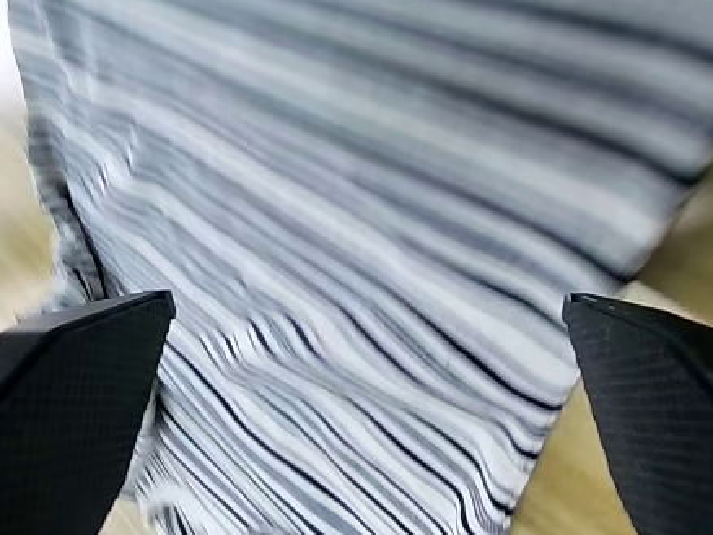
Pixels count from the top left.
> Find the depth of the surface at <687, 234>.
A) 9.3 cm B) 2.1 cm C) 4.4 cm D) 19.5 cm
A) 9.3 cm
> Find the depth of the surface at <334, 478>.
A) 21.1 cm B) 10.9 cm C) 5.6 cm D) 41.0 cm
A) 21.1 cm
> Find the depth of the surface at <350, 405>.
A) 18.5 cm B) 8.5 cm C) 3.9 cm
A) 18.5 cm
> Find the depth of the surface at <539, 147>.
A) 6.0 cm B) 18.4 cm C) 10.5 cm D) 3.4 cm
C) 10.5 cm
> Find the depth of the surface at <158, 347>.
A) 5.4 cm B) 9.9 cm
B) 9.9 cm
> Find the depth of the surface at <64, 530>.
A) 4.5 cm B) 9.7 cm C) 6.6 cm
C) 6.6 cm
